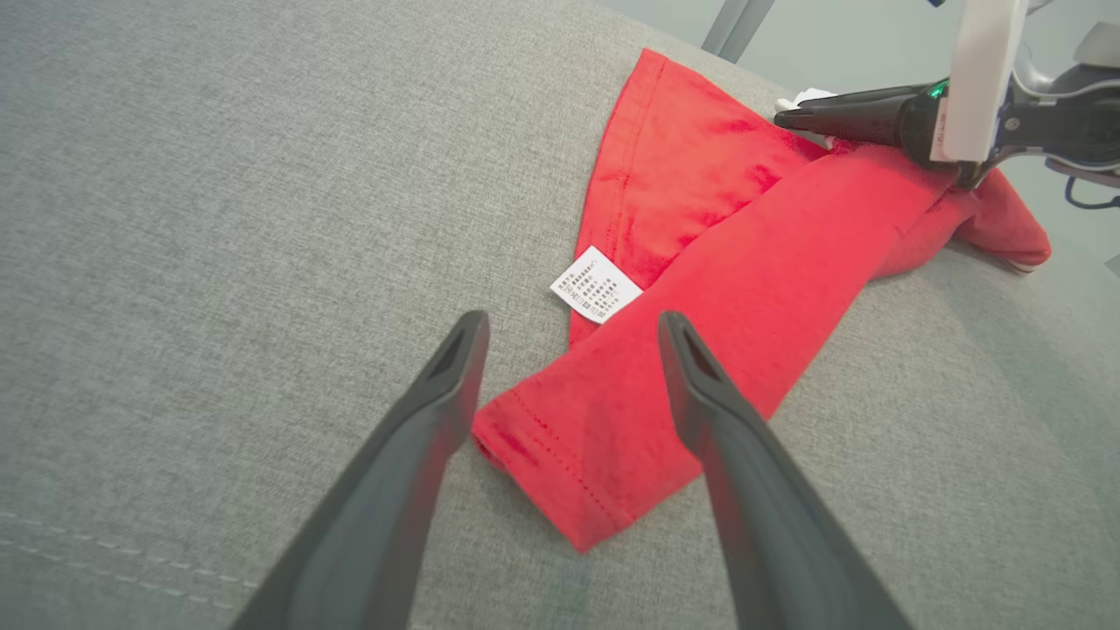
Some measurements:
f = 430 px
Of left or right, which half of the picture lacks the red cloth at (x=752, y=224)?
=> left
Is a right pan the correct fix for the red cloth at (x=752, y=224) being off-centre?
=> yes
